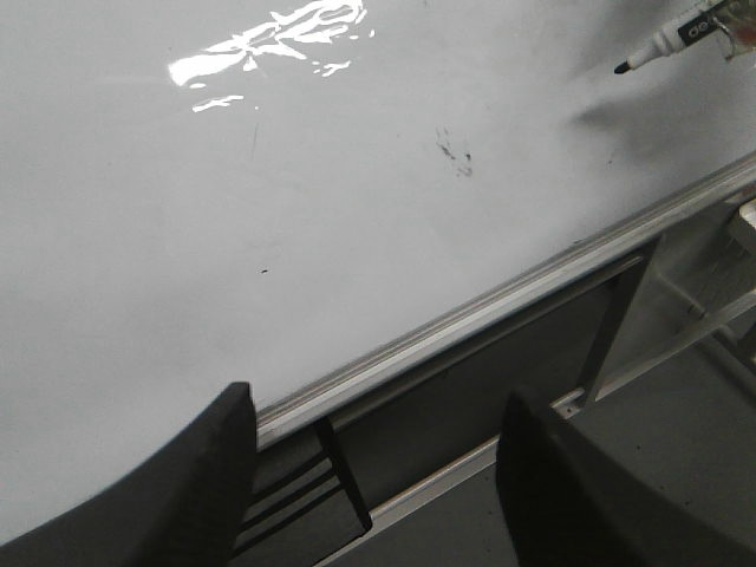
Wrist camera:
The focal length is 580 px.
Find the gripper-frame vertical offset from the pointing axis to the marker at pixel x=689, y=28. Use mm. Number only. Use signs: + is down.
-76
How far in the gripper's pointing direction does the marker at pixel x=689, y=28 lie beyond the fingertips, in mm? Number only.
175
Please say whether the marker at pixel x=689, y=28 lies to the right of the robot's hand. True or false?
true
